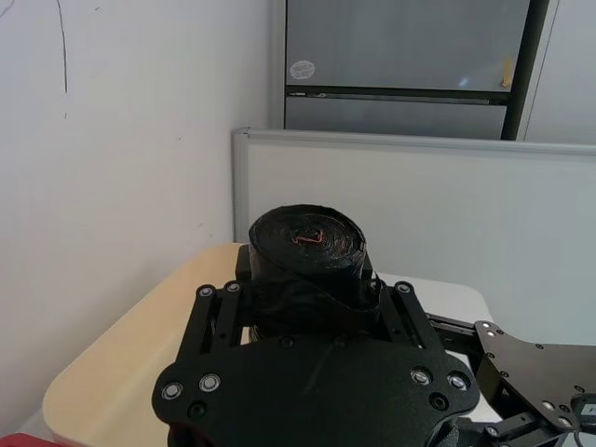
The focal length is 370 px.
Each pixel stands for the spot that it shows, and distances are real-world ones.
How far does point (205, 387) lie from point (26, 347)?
0.356 meters

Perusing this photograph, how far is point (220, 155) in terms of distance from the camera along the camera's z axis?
79.6 cm

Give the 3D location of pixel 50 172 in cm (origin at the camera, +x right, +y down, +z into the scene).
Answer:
(-25.1, -5.3, 37.0)

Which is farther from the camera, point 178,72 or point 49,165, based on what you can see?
point 178,72

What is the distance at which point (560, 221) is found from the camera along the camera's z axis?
79.1cm

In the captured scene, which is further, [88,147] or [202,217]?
[202,217]

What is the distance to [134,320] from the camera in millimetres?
456

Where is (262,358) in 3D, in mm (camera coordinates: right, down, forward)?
(-12, 46, 126)

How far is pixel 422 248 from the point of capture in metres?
0.855

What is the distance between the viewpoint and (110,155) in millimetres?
455

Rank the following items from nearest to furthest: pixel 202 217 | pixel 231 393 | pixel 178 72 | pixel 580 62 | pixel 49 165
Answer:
pixel 231 393 → pixel 49 165 → pixel 178 72 → pixel 202 217 → pixel 580 62

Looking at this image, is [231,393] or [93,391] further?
[93,391]

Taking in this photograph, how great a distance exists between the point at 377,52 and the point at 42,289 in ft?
3.636

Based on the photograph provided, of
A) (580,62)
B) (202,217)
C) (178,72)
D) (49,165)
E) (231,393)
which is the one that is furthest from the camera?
(580,62)

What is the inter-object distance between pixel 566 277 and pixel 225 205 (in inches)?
31.44

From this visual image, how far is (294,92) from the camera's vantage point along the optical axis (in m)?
1.223

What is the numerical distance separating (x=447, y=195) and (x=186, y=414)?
31.88 inches

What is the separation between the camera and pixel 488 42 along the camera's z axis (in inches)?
43.34

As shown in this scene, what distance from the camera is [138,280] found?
0.550 metres

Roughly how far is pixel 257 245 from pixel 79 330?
39.5 cm

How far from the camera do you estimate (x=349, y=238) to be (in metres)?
0.155

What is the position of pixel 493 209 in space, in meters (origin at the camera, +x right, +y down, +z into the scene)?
(0.434, -0.033, 0.808)

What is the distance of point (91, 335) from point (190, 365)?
41.5 centimetres
